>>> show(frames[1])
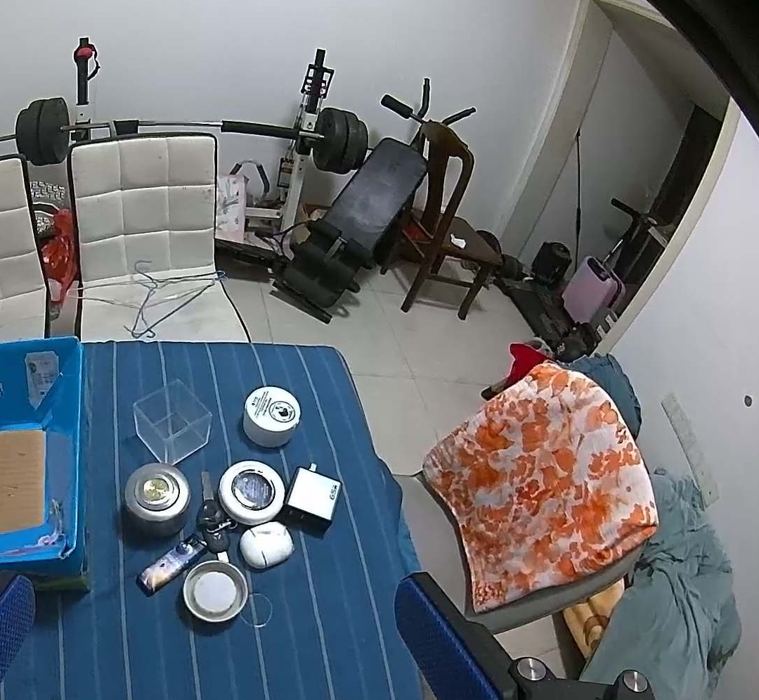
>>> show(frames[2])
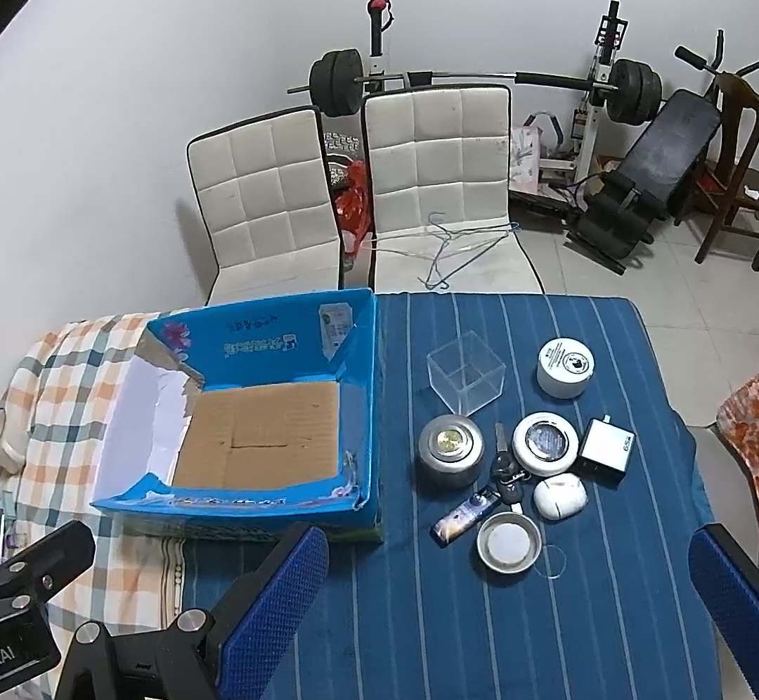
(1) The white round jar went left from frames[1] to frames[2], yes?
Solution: no
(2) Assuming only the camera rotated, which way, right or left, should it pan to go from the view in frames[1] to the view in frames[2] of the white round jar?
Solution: left
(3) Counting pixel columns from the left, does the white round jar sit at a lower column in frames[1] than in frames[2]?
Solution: yes
